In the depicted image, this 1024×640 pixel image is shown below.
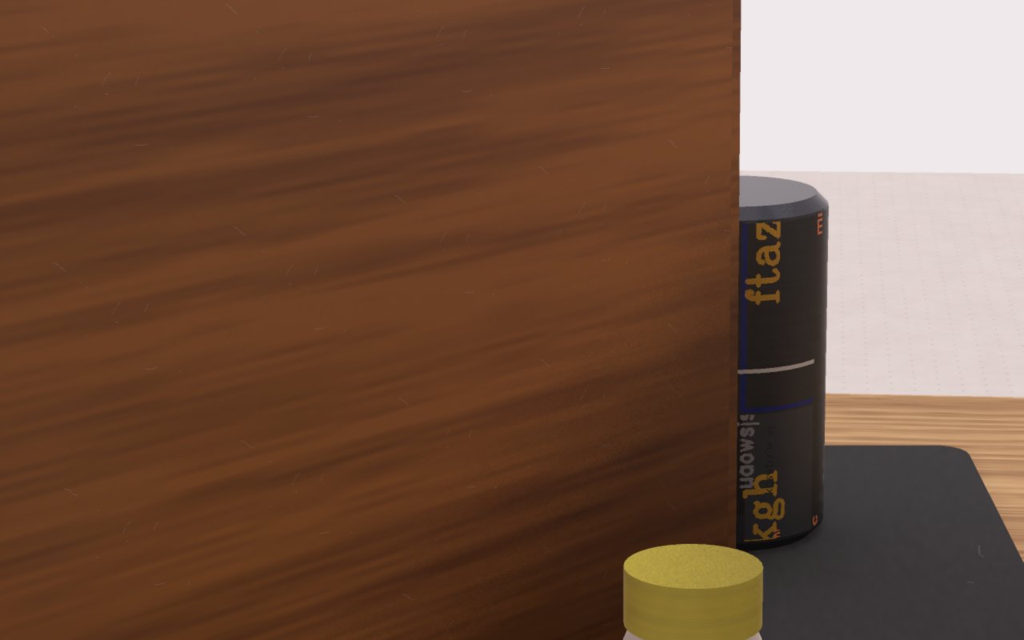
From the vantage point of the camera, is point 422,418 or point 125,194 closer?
point 125,194

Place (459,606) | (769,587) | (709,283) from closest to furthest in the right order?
(459,606) < (709,283) < (769,587)

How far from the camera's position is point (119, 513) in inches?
26.20

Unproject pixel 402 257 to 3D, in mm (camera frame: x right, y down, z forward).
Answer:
(-29, -17, 723)

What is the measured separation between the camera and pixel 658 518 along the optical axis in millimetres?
819

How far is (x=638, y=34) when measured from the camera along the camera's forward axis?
0.778 m

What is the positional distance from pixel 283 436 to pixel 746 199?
27.1 centimetres

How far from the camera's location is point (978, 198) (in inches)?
202.19

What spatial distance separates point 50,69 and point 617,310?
219 mm

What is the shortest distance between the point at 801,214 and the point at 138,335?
1.047ft

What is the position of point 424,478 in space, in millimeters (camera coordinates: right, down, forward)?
(-24, 44, 742)

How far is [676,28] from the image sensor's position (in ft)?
2.590

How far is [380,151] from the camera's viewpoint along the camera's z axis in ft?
2.331

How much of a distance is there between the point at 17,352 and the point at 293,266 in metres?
0.087

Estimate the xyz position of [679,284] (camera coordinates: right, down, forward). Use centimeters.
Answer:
(5.0, -1.1, 80.9)

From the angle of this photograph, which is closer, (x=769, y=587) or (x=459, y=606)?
(x=459, y=606)

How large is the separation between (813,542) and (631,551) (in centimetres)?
15.3

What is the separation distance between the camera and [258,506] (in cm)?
69.9

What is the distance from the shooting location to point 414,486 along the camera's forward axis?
740 millimetres

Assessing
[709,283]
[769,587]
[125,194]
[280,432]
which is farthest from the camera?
[769,587]

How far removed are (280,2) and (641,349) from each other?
0.180m

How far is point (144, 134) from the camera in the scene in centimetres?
65.3
